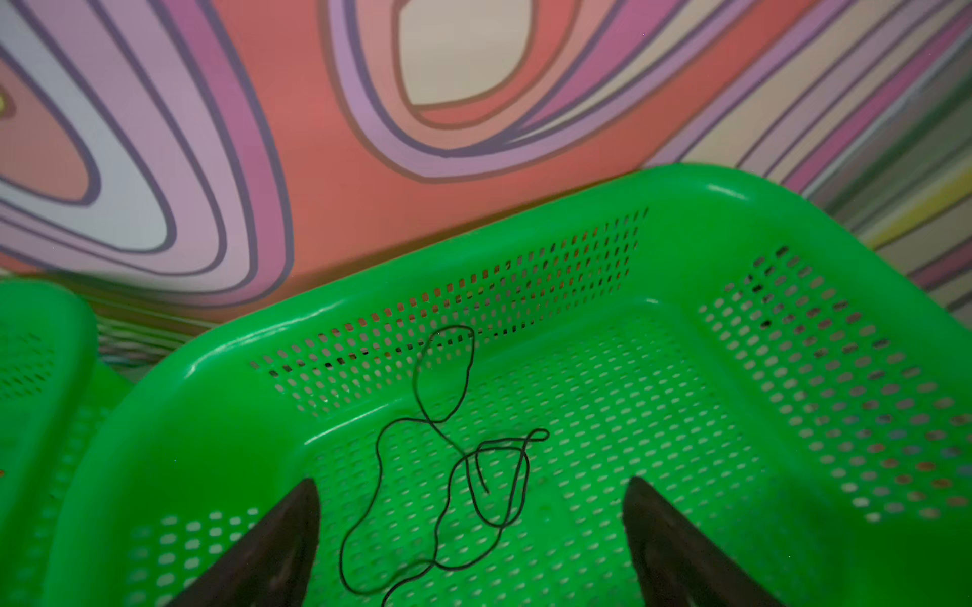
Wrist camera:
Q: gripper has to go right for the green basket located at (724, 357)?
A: Yes
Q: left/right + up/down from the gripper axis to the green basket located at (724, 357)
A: 6.9 inches to the right, then 1.9 inches down
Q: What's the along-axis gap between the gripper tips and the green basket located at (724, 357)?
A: ~5.2 inches
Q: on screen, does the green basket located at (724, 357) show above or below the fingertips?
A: Above
